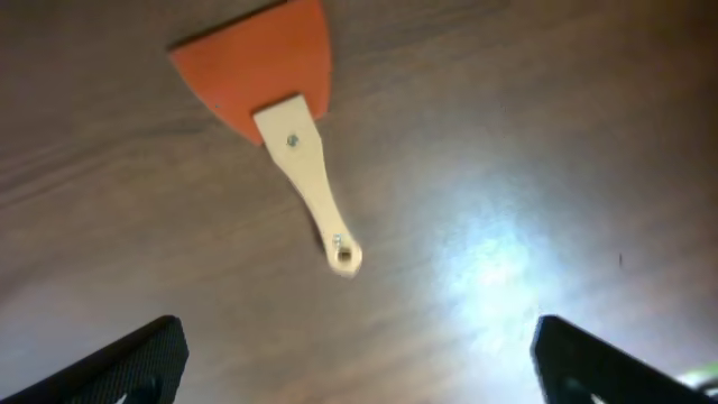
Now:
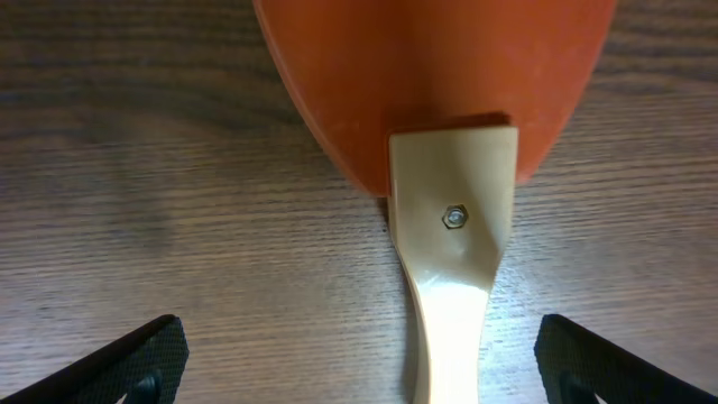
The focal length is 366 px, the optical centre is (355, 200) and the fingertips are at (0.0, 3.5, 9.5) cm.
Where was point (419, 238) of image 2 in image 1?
[284, 156]
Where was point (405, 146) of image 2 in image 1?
[257, 117]
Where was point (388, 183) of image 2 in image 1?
[261, 137]
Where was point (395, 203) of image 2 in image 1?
[268, 144]
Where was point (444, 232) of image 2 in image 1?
[291, 149]
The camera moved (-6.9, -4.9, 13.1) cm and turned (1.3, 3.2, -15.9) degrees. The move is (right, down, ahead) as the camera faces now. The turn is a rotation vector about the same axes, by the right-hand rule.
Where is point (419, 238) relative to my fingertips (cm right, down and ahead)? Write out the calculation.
Match in image 1: (284, 156)
Lens distortion: small
With the camera's turn undone = (284, 156) rotated by (-1.3, -3.2, 15.9) degrees = (277, 143)
Disparity in x = 277 - 419 = -142 px
Pixels from centre = 277 - 355 = -78 px
Depth = (focal length · move right - pixels from centre · move ahead) / disparity = (366 · (-6.9) - (-78) · 13.1) / (-142) = (-2525.4 - (-1021.8)) / (-142) = -1503.6 / (-142) = 10.6 cm
Right of the camera = (x - centre x) · depth / focal length = (419 - 355) · 10.6 / 366 = 1.9 cm
Down from the camera = (y - centre y) · depth / focal length = (238 - 200) · 10.6 / 366 = 1.1 cm
From the fingertips = (right, down, depth) - fingertips = (1.9, 1.1, 10.6) - (0.0, 3.5, 9.5) = (1.9, -2.4, 1.1) cm
Between the fingers? no
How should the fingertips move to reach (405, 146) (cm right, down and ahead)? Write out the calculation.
Match in image 1: (257, 117)
Lens distortion: small
With the camera's turn undone = (257, 117) rotated by (-1.3, -3.2, 15.9) degrees = (261, 98)
Disparity in x = 261 - 405 = -144 px
Pixels from centre = 261 - 355 = -94 px
Depth = (focal length · move right - pixels from centre · move ahead) / disparity = (366 · (-6.9) - (-94) · 13.1) / (-144) = (-2525.4 - (-1231.4)) / (-144) = -1294 / (-144) = 9.0 cm
Right of the camera = (x - centre x) · depth / focal length = (405 - 355) · 9.0 / 366 = 1.2 cm
Down from the camera = (y - centre y) · depth / focal length = (146 - 200) · 9.0 / 366 = -1.3 cm
From the fingertips = (right, down, depth) - fingertips = (1.2, -1.3, 9.0) - (0.0, 3.5, 9.5) = (1.2, -4.8, -0.5) cm
Between the fingers? no
